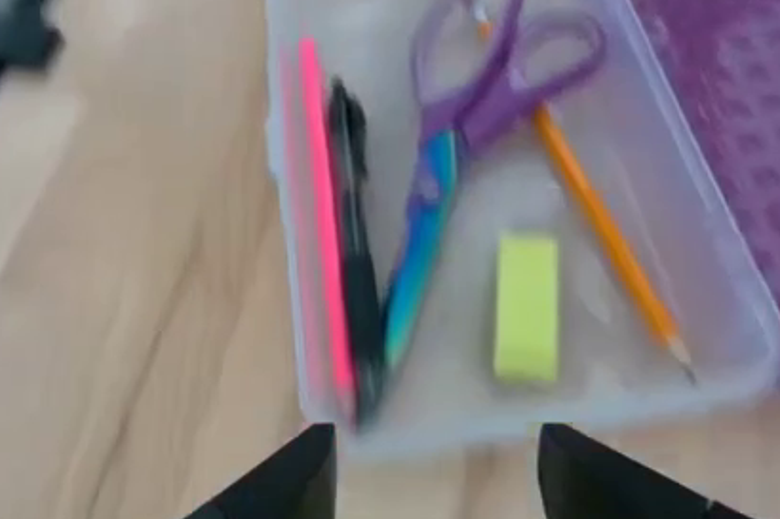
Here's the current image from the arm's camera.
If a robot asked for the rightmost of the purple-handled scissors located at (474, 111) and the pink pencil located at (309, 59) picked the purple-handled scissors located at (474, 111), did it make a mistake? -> no
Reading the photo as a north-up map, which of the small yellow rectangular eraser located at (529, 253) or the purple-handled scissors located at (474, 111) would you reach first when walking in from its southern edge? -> the small yellow rectangular eraser
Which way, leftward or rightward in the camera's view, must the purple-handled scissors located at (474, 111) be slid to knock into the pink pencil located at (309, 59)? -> leftward
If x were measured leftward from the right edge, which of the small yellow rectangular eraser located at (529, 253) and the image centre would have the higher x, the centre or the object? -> the centre
